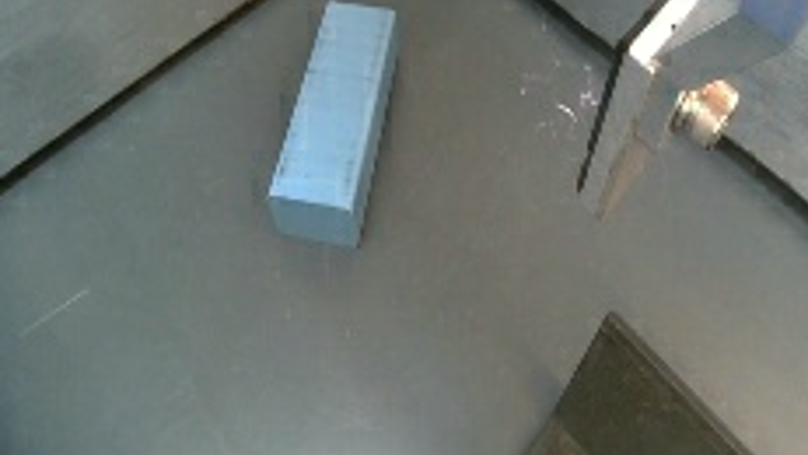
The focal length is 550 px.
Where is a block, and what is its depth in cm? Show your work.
Location: (327, 159)
Edges: (296, 113), (378, 130)
Size in the image = √((378 − 296)² + (130 − 113)²) = 84 px
Actual size ≈ 4.1 cm
Distance = focal length × actual size / size in the image = 550 × 4.1 / 84 = 26.8 cm
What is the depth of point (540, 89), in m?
0.311
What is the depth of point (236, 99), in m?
0.307
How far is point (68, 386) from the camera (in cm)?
23.2
